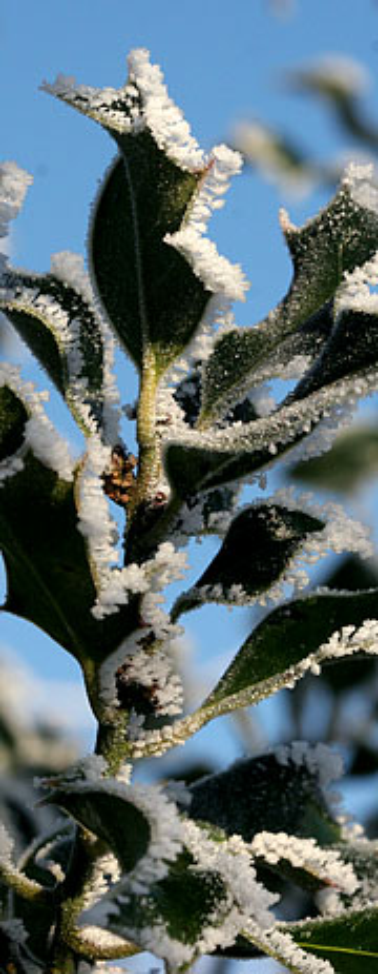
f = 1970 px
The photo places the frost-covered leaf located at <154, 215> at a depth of 330 mm.
